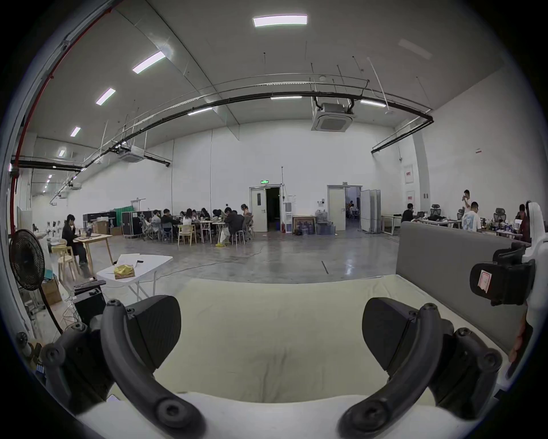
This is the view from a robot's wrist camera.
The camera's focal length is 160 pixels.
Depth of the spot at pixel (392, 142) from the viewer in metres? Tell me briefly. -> 4.81 metres.
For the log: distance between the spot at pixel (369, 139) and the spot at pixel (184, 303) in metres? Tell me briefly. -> Straight line: 8.97 metres.
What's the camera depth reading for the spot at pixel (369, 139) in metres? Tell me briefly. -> Its depth is about 6.49 metres.
